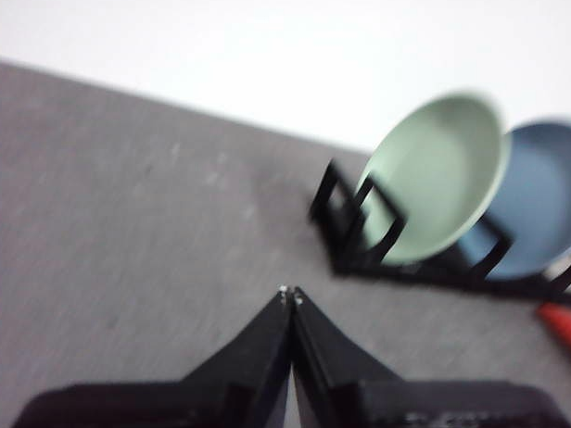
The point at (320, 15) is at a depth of 72 cm.
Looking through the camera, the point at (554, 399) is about 38 cm away.
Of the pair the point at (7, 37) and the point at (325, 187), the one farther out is the point at (7, 37).
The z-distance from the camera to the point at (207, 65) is 73 cm.
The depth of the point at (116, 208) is 42 cm.
